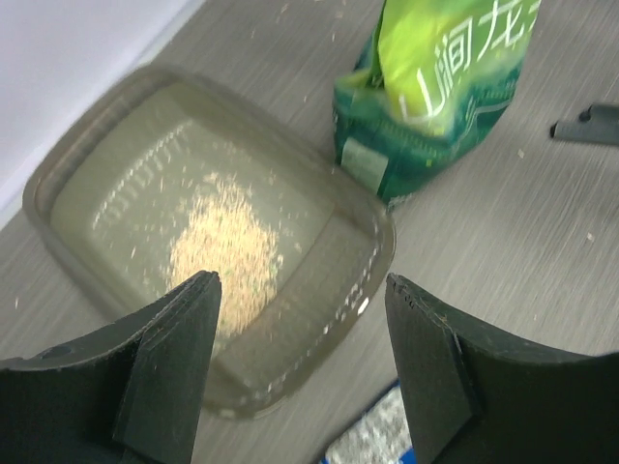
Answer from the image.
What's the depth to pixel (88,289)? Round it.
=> 36 cm
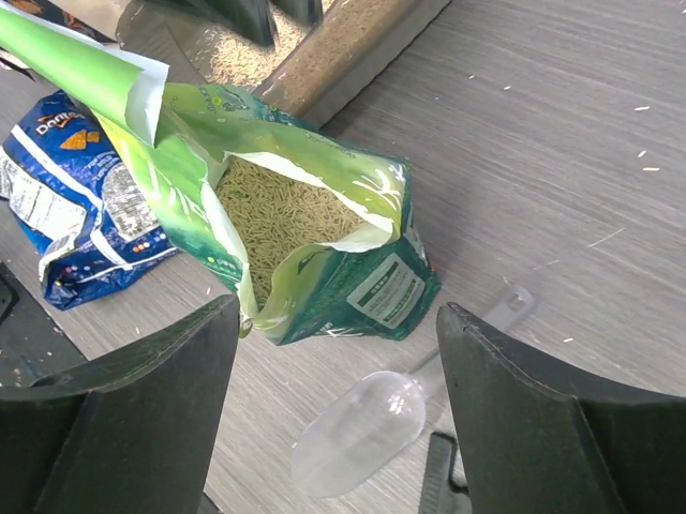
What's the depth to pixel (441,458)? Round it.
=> 33 cm
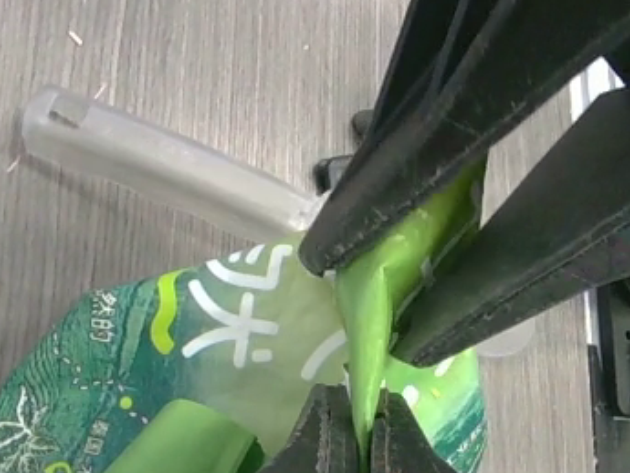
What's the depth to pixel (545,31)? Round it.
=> 10 cm
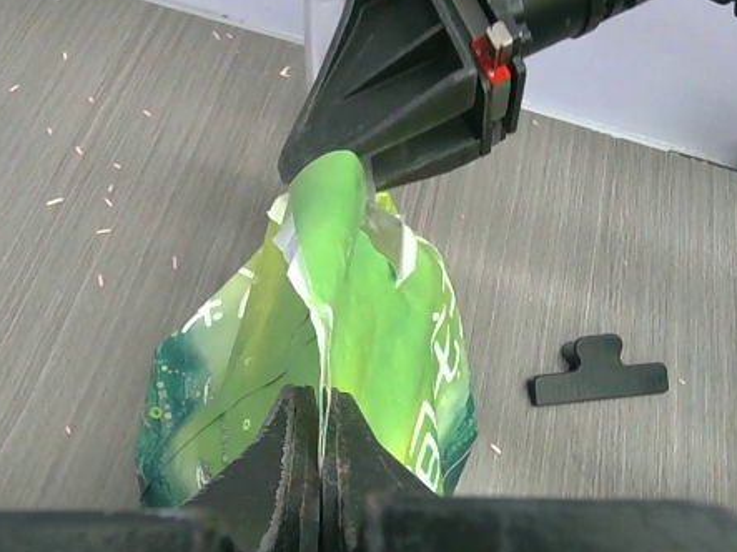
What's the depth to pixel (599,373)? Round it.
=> 46 cm
